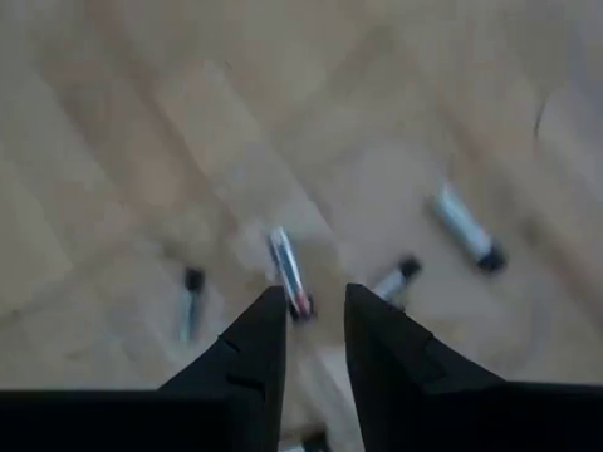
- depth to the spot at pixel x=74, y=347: 23cm
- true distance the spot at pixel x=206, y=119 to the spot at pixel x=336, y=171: 8cm
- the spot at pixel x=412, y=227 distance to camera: 23cm
